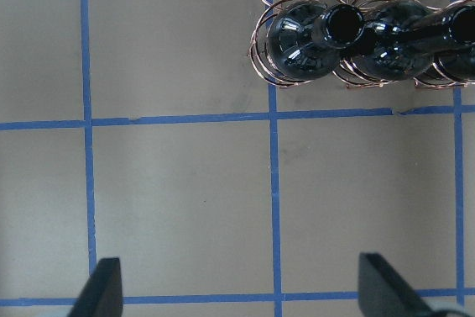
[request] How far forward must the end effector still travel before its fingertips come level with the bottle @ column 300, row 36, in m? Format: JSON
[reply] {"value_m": 0.18}
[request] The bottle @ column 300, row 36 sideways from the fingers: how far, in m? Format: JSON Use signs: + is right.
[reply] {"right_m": 0.07}
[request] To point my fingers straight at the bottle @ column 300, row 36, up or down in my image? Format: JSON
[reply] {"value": "up"}
